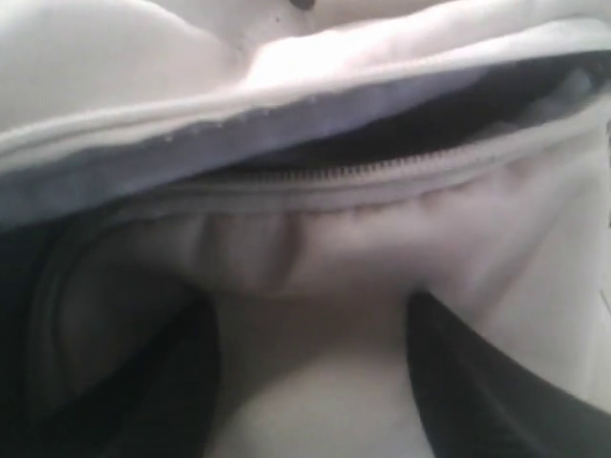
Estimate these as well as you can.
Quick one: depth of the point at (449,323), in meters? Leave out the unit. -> 0.099
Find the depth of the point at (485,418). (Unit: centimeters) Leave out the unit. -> 7.6
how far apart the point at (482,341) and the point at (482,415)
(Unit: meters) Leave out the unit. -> 0.018
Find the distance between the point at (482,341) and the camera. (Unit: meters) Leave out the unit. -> 0.092
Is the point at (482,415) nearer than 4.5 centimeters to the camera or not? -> nope
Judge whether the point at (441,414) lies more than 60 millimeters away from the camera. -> yep
